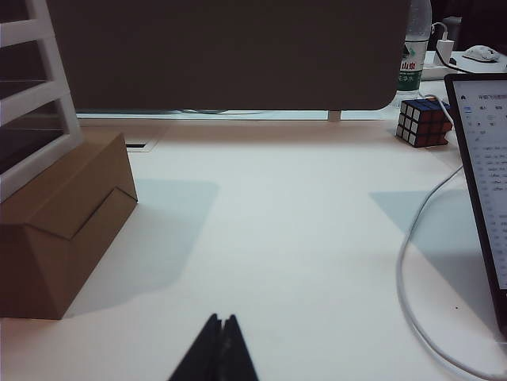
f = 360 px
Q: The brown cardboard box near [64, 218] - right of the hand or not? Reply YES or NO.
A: NO.
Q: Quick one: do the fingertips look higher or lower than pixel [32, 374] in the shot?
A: Higher.
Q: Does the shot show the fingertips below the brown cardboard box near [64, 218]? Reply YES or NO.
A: YES.
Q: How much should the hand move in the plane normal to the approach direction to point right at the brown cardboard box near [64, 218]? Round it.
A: 15 cm left, 9 cm down.
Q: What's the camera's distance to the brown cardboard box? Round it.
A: 29 cm.
